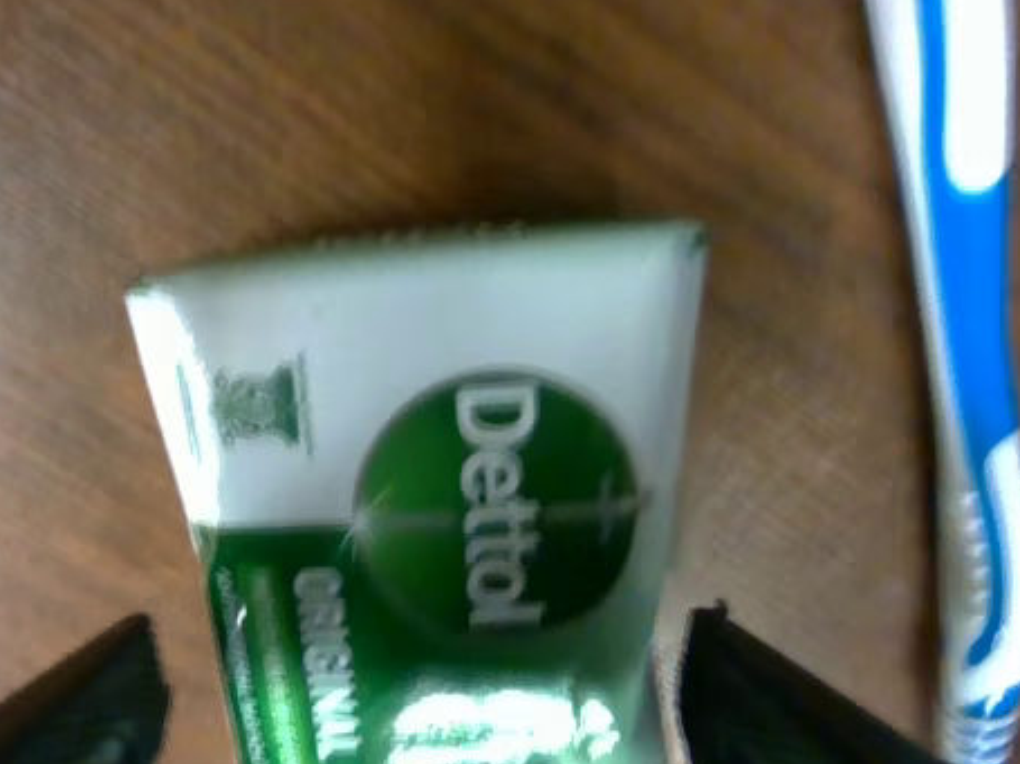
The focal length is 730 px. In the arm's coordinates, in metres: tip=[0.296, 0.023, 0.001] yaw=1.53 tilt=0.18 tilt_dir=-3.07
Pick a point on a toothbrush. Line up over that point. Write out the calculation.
Toothbrush: pixel (942, 30)
Where the gripper would land: (421, 651)
Gap right in the image ~ 0.054 m
Gap up in the image ~ 0.075 m
Image right, in the arm's axes = (cos(yaw), sin(yaw)) = (cos(1.53), sin(1.53)) = (0.041, 0.999)
Image up, in the arm's axes = (-sin(yaw), cos(yaw)) = (-0.999, 0.041)
Move = gap right * image right + gap up * image up = 0.054 * (0.041, 0.999) + 0.075 * (-0.999, 0.041) = (-0.073, 0.057) m
New position = tip + move = (0.296, 0.023) + (-0.073, 0.057) = (0.223, 0.080) m
Distance to move = sqrt((-0.073)**2 + 0.057**2) = 0.093 m
Lined up before moving (within 0.02 m)? 0.093 >= 0.02, so no
